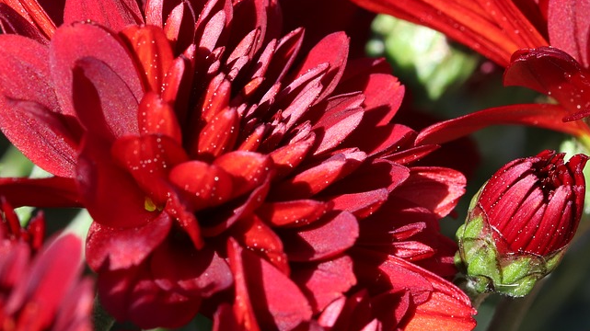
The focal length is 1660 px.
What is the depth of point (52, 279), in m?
0.122
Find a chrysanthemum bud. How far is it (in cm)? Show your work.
Position in the image: (522, 222)
Endpoints: (477, 286), (577, 154)
Size in pixels = √((577 − 477)² + (286 − 154)²) = 166 px
Actual size ≈ 1.4 cm
Depth = focal length × actual size / size in pixels = 1660 × 1.4 / 166 = 14.0 cm
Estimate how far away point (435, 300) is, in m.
0.139
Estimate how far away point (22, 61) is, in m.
0.137
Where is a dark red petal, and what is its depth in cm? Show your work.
Position in the image: (502, 117)
Endpoints: (418, 134), (584, 125)
Size in pixels = √((584 − 418)² + (134 − 125)²) = 166 px
Actual size ≈ 1.5 cm
Depth = focal length × actual size / size in pixels = 1660 × 1.5 / 166 = 15.0 cm
